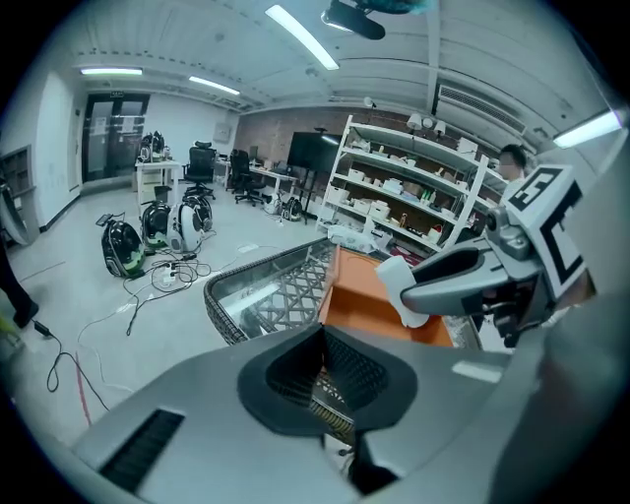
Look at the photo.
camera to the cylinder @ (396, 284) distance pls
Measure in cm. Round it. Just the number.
15
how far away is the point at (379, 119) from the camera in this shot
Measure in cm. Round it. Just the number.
205
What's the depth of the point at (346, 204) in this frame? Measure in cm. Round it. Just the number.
228
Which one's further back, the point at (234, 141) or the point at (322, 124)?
point at (234, 141)
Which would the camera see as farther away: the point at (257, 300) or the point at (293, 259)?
point at (293, 259)
